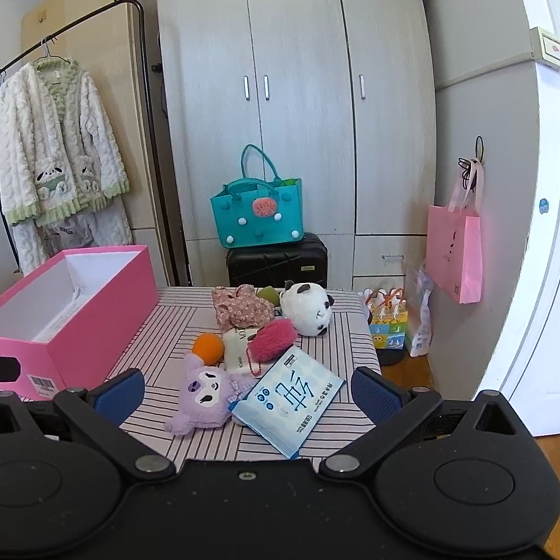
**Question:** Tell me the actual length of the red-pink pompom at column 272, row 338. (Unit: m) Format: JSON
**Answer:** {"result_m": 0.064}

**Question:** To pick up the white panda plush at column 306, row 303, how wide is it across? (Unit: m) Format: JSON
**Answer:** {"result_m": 0.073}

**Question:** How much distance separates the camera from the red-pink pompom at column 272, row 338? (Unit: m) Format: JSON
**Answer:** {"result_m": 0.374}

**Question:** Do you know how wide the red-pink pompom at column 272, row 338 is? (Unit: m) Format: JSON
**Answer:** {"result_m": 0.039}

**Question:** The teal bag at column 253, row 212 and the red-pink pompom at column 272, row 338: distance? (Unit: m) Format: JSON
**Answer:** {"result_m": 0.748}

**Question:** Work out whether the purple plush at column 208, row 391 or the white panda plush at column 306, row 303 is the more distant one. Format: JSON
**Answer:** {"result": "white panda plush"}

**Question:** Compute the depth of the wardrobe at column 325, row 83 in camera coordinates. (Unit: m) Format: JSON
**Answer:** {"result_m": 0.953}

